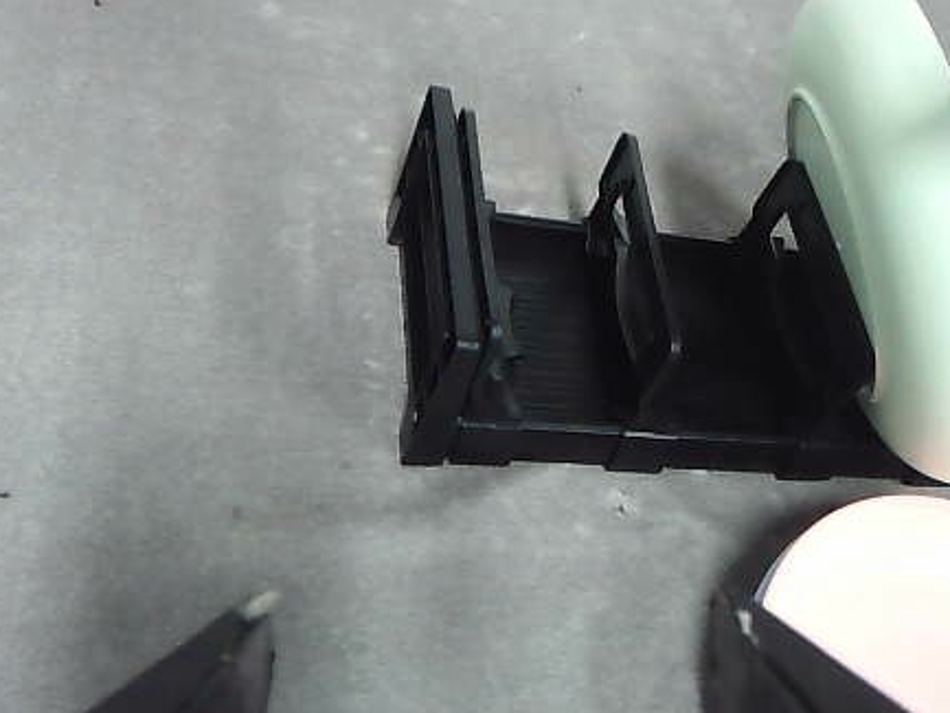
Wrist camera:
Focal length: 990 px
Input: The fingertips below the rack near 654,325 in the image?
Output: Yes.
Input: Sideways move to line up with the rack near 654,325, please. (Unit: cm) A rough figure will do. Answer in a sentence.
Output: In the left-right direction, the rack near 654,325 is displaced from the claw by 6 cm to the right.
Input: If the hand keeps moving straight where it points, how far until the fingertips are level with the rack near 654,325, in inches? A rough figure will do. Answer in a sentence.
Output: Depth-wise, along the approach, the rack near 654,325 lies in front of the fingers by 9 in.
